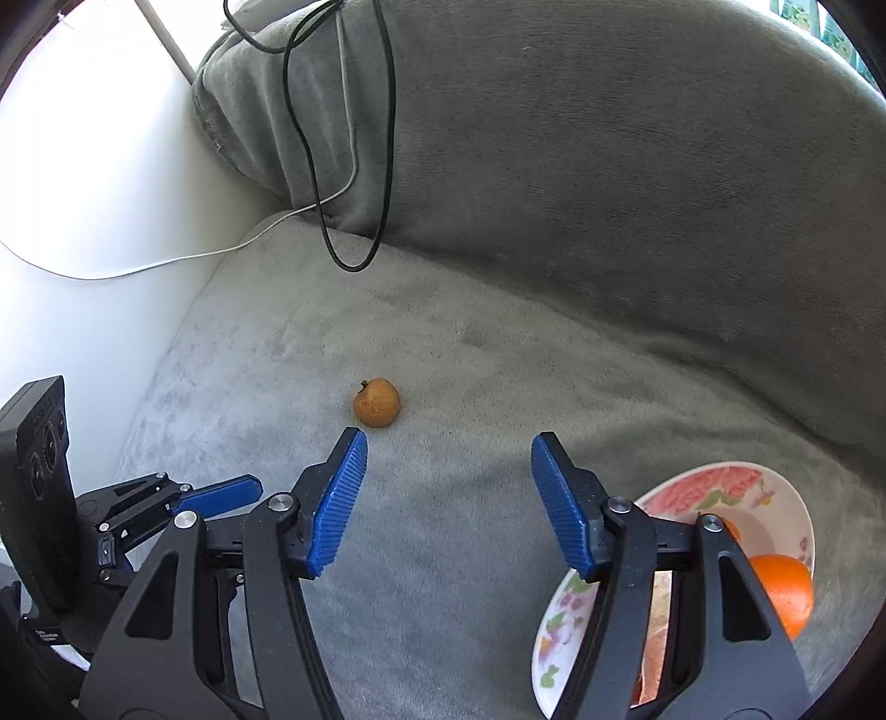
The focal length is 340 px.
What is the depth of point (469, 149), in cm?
15.5
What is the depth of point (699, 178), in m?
0.09
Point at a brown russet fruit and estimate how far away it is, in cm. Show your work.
Pixel: (377, 403)
Edge pixels: (357, 392), (398, 414)
Size in the image = √((398 - 357)² + (414 - 392)²) = 47 px
True size ≈ 2.7 cm
Distance = focal length × true size / size in the image = 340 × 2.7 / 47 = 19.5 cm
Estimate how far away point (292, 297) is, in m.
0.27
